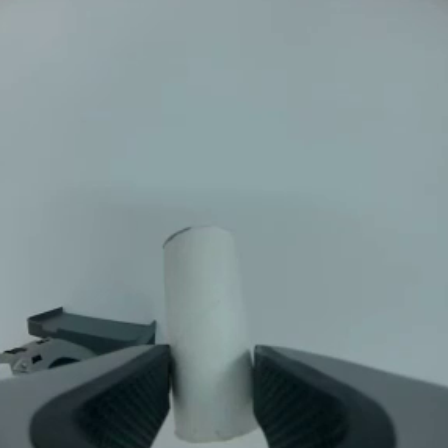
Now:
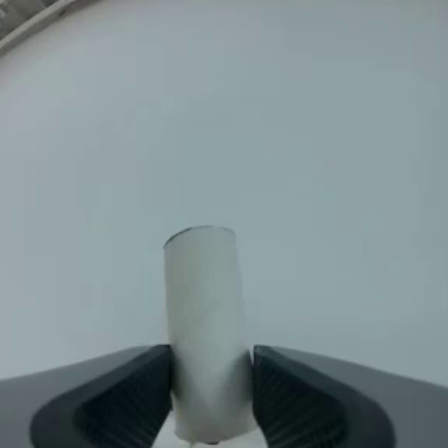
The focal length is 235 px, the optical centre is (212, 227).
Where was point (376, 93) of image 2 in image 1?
[308, 51]
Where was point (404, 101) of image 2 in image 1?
[336, 61]
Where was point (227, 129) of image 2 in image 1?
[151, 77]
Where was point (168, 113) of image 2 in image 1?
[94, 61]
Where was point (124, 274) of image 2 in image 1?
[39, 225]
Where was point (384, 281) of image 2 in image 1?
[299, 230]
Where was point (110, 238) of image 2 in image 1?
[27, 189]
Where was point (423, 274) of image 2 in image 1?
[341, 227]
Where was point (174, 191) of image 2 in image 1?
[92, 138]
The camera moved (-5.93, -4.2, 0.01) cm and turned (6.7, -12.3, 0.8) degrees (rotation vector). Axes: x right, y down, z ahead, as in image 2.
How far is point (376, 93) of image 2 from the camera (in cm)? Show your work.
In image 1: (308, 51)
Lens distortion: too large to triangulate
Depth by eye ≈ 38.7 cm
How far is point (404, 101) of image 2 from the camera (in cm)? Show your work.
In image 1: (336, 61)
Lens distortion: too large to triangulate
Depth by eye ≈ 36.9 cm
